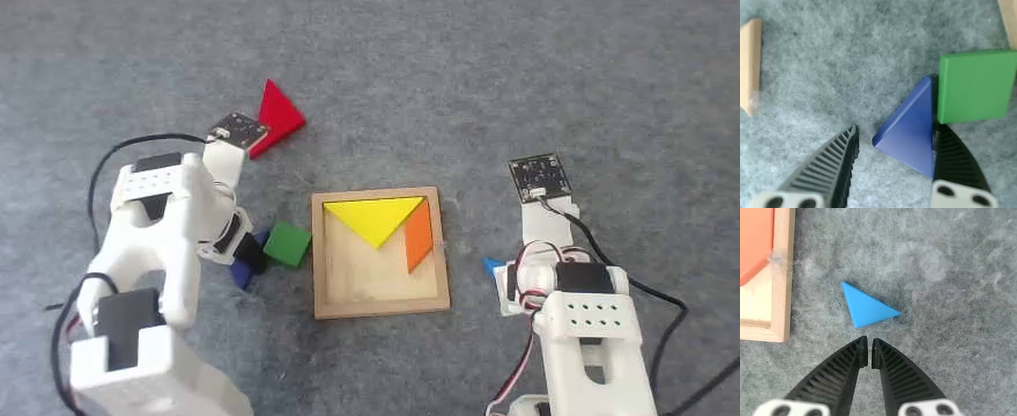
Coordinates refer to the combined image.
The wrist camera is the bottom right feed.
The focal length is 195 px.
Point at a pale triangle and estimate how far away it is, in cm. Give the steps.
Position in the image: (867, 310)
Endpoints: (854, 327), (871, 297)
Apparent size = sqrt((871 - 854)**2 + (327 - 297)**2) = 34 px
Actual size ~ 2.4 cm
Depth = focal length * actual size / apparent size = 195 * 2.4 / 34 = 13.8 cm
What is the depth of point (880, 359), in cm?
11.1
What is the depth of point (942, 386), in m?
0.157
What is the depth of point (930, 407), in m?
0.075
